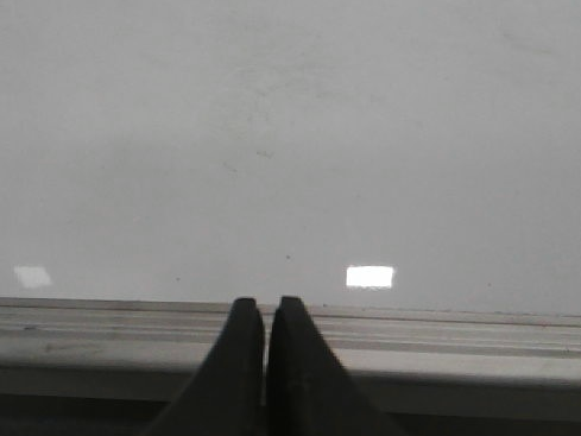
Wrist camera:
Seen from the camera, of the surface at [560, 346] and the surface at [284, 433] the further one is the surface at [560, 346].
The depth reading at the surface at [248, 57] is 18.6 cm.
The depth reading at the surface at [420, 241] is 18.2 cm.
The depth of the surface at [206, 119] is 18.6 cm.
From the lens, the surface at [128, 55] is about 18.8 cm away.
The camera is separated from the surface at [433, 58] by 18.4 cm.
